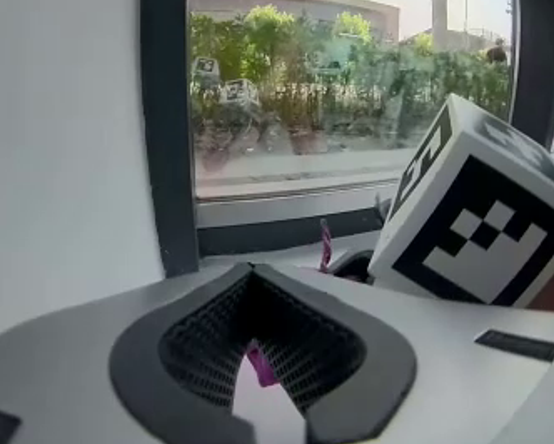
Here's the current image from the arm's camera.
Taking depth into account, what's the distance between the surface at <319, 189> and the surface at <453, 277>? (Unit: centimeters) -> Somewhere around 38.0 cm.
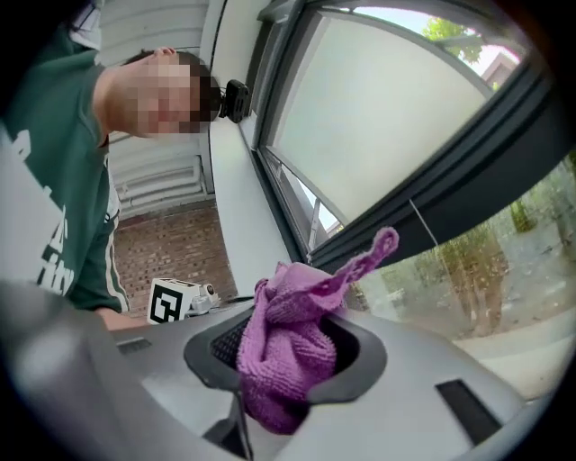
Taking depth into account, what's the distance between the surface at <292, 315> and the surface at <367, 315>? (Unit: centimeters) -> Somewhere around 4.7 cm.
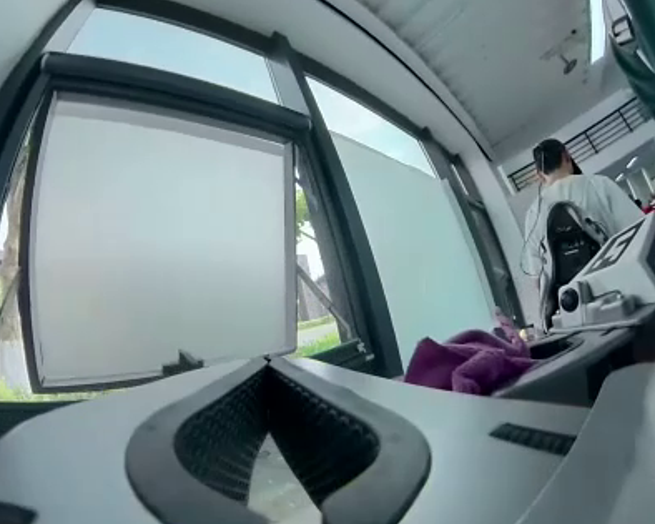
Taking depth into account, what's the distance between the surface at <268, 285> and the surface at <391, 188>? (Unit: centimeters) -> Somewhere around 86.8 cm.
